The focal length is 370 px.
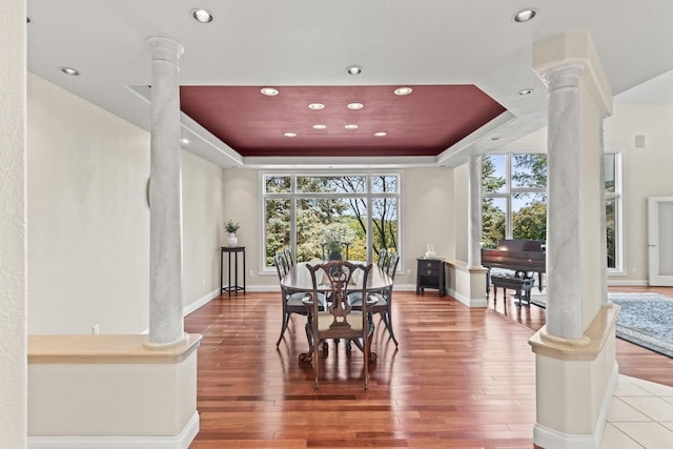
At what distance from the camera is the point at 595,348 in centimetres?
228

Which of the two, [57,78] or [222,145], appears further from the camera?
[222,145]

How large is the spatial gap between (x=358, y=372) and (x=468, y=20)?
2.96 metres

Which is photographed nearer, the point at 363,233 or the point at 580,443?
the point at 580,443

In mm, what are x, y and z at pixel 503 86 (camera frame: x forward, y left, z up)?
(3158, -1435, 1186)

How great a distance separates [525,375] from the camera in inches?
133

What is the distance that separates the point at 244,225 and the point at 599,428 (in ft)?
21.0

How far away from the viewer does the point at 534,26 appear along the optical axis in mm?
2225

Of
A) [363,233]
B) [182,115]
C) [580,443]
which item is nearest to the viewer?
[580,443]

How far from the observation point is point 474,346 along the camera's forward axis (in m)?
4.19

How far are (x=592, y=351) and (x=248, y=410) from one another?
238 centimetres

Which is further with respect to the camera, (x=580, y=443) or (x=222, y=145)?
(x=222, y=145)

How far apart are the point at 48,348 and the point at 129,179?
7.69 ft

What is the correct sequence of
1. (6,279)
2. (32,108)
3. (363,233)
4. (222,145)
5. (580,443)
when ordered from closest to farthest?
1. (6,279)
2. (580,443)
3. (32,108)
4. (222,145)
5. (363,233)

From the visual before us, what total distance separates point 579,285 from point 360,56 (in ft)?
6.94

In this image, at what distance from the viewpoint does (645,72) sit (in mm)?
2859

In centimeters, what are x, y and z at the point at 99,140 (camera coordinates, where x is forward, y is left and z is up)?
(366, 237, 84)

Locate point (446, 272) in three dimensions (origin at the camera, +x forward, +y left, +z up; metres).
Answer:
(7.25, -2.17, -0.96)

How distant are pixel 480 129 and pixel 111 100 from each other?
440 centimetres

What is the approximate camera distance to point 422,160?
7.21 meters

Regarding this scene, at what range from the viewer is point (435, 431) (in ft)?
8.16

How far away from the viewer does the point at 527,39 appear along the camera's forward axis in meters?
2.37

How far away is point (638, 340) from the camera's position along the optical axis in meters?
4.42
